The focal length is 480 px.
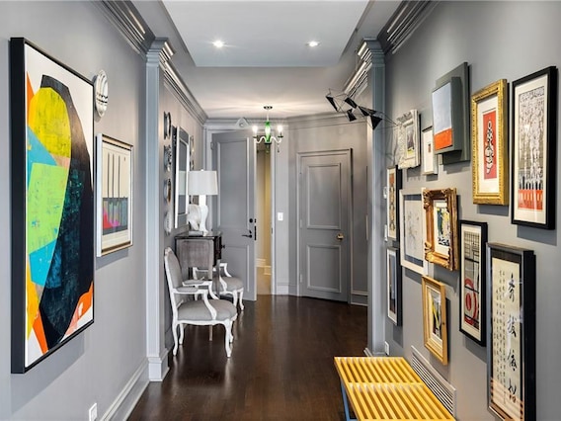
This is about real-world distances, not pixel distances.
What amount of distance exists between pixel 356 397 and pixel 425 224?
1022 millimetres

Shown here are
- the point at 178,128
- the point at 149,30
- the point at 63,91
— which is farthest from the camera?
the point at 178,128

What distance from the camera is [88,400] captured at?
2424 millimetres

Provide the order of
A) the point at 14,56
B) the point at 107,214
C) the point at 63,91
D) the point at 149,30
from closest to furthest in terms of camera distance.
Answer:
the point at 14,56
the point at 63,91
the point at 107,214
the point at 149,30

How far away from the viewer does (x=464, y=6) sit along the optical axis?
224 centimetres

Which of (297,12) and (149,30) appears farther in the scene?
(149,30)

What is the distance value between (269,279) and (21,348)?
690cm

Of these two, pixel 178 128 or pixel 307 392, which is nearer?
pixel 307 392

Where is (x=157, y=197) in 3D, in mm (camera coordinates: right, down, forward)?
(-933, -101, 3617)

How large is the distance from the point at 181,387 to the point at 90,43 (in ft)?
8.00

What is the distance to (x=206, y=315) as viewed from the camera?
4.20 metres

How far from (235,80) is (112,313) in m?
2.95

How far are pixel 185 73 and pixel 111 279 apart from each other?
2.60 meters

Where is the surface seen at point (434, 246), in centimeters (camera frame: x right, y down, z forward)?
(83, 19, 262)

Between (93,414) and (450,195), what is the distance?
215cm

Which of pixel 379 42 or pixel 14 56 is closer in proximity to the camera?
pixel 14 56

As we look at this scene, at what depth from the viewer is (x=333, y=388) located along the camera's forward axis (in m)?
3.52

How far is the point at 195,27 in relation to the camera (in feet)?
9.47

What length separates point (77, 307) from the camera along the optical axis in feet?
7.13

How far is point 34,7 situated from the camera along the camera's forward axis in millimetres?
1857

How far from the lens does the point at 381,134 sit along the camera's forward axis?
3.80m

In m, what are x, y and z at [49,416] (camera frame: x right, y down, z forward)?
(-0.97, 0.86, 1.99)

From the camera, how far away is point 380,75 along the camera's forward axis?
376cm
